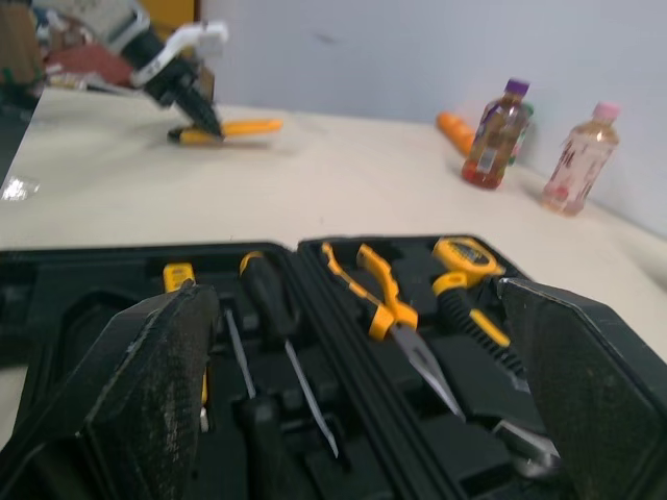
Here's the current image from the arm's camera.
Estimate the camera's range to the spot at (522, 482).
Answer: About 7.9 inches
What distance is the spot at (491, 179) from the camera at?
Answer: About 23.9 inches
closer one? the spot at (274, 136) / the spot at (484, 354)
Answer: The spot at (484, 354)
what depth is the spot at (328, 441) at
Answer: About 7.5 inches
